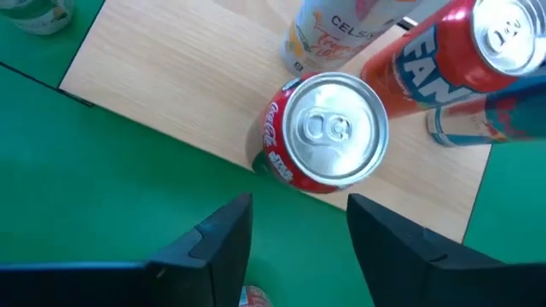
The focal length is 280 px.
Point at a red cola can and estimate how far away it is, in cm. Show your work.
Pixel: (317, 141)
Edge pixels: (266, 108), (383, 156)
Span in the image = √((383 - 266)² + (156 - 108)²) = 126 px
Actual span ≈ 6.2 cm
Depth = focal length · actual span / span in the image = 280 · 6.2 / 126 = 13.8 cm
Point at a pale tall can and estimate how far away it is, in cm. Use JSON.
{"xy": [336, 26], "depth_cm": 16.3}
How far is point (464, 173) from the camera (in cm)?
29.4
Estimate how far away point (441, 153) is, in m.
0.288
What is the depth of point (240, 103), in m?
0.246
